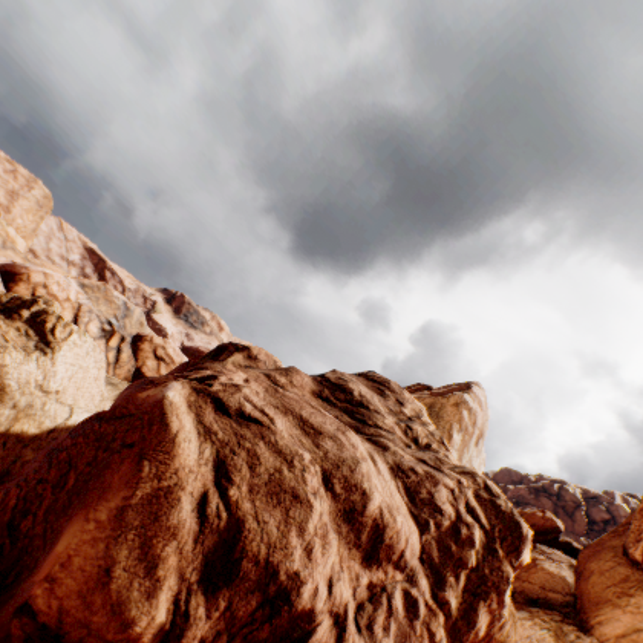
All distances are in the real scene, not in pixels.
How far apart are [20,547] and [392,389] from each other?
1548 centimetres

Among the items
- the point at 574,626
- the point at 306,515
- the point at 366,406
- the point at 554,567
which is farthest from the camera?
the point at 554,567

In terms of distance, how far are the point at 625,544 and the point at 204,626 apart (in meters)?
29.9

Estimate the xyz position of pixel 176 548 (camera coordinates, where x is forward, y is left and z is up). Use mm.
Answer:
(9175, 2916, -4589)

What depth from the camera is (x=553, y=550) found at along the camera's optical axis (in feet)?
128

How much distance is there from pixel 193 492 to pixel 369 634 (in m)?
6.03

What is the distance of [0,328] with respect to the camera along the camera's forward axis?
1947 centimetres

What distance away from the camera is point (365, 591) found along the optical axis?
1210cm

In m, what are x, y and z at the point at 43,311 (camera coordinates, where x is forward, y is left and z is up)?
(21.75, 12.86, 0.37)

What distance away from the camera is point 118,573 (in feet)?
27.4

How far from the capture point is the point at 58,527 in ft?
31.4

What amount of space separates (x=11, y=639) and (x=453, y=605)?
1160cm

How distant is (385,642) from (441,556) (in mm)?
3419

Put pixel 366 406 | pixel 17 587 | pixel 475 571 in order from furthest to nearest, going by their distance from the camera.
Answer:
1. pixel 366 406
2. pixel 475 571
3. pixel 17 587

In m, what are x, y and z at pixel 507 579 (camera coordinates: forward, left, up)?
(14.99, -5.75, -8.11)

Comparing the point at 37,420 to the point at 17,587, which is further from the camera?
the point at 37,420

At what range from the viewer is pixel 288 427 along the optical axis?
1365 cm

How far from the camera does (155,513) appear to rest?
9.28 m

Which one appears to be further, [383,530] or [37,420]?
[37,420]

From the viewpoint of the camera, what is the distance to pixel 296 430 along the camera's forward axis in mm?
13737

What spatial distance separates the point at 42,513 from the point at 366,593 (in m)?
8.24

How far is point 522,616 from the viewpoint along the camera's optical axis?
30380mm
